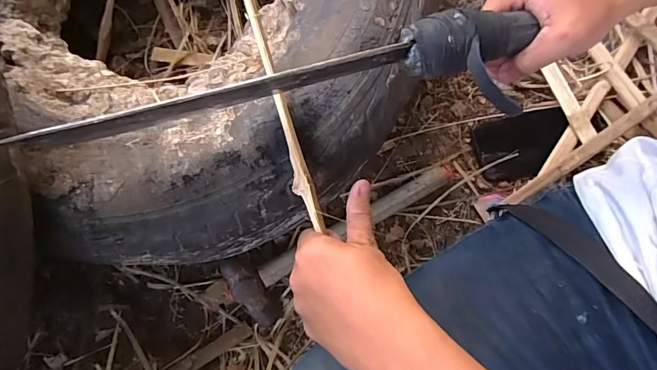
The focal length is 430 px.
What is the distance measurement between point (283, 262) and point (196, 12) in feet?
1.190

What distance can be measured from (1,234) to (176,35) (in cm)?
34.7

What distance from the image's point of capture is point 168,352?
503 millimetres

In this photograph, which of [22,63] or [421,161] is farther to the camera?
[421,161]

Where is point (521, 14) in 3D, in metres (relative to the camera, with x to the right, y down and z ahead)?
(0.138, -0.122, 0.305)

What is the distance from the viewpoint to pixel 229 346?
50.6 centimetres

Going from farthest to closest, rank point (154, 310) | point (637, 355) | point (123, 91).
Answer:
1. point (154, 310)
2. point (123, 91)
3. point (637, 355)

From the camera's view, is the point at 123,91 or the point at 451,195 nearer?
the point at 123,91

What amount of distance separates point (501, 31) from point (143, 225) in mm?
305

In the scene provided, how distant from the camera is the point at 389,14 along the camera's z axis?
35.9 cm

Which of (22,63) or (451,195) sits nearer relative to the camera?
(22,63)

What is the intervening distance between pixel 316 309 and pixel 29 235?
0.224m

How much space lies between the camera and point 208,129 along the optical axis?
346 mm

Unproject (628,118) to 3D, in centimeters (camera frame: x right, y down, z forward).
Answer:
(35.2, -7.8, 50.0)

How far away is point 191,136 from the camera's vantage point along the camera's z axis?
345mm

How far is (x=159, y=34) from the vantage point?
22.99 inches

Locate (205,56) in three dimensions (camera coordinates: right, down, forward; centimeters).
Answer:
(-16.3, -17.1, 56.7)

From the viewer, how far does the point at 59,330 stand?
0.529 m

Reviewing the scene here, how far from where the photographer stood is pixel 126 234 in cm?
34.4

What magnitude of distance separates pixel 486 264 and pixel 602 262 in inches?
3.72

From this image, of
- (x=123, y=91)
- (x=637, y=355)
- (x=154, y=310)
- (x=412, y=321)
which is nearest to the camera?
(x=412, y=321)

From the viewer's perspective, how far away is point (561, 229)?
40.4cm

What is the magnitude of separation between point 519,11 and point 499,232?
0.669ft
